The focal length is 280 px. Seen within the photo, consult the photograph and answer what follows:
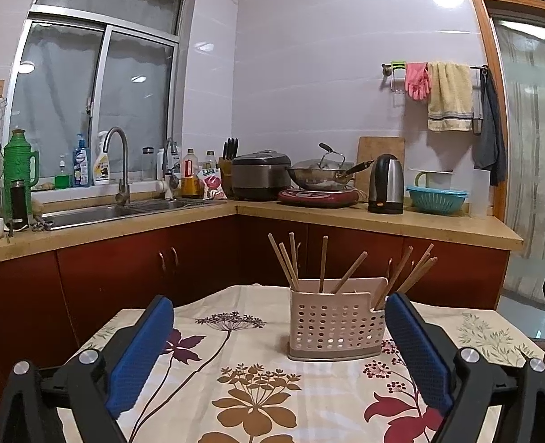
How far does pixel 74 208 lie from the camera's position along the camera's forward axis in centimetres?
106.4

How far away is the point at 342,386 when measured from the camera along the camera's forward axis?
0.392 metres

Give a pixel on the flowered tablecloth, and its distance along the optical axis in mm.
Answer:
[259,409], 346 mm

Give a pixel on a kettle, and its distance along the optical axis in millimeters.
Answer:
(386, 184), 977 millimeters

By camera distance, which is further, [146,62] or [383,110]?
[146,62]

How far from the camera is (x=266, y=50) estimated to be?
65.32 inches

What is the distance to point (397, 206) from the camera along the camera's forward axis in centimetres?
99.8

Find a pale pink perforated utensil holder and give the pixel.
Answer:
(333, 326)

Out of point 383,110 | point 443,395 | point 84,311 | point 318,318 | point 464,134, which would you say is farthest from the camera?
point 383,110

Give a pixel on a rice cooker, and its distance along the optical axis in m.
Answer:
[260,175], 1.308 m

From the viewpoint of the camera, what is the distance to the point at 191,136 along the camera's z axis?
5.400 ft

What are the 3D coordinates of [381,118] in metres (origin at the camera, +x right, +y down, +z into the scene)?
(0.582, -0.552, 1.322)

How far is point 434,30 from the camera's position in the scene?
1.030 m

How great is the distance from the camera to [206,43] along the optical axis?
1586mm

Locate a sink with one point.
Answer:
(97, 213)

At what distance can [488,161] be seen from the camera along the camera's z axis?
37.17 inches

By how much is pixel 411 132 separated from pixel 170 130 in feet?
4.710

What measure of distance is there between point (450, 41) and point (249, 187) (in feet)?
4.439

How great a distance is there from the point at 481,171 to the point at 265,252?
39.29 inches

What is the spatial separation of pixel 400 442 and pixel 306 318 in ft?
0.874

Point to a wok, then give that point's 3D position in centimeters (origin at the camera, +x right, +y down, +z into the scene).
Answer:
(321, 177), at (21.7, -19.3, 119.5)

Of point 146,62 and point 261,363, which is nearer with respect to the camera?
point 261,363

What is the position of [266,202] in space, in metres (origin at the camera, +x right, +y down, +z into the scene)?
(-0.027, -0.092, 1.307)
